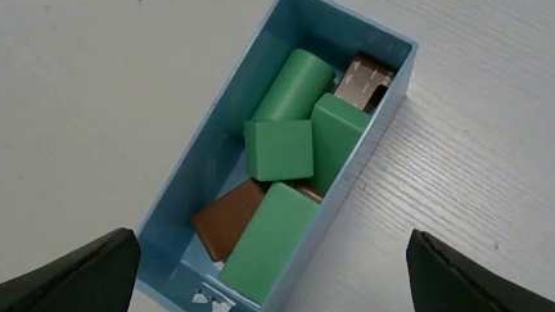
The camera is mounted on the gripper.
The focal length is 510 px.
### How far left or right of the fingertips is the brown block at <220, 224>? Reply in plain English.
Looks like 3.5 cm left.

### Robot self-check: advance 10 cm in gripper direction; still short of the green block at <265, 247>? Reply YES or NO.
NO.

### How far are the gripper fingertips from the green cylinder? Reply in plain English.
Around 15.5 cm to the green cylinder.

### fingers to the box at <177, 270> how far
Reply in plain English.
Looks like 16.7 cm.

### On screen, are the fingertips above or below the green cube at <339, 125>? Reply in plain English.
The fingertips appear below the green cube at <339, 125> in the photo.

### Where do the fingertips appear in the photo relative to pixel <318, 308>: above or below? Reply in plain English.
In the photo, the fingertips are above pixel <318, 308>.

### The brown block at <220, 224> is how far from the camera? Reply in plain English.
About 28.2 cm.

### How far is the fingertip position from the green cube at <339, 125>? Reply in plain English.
I'd put it at 11.5 cm.

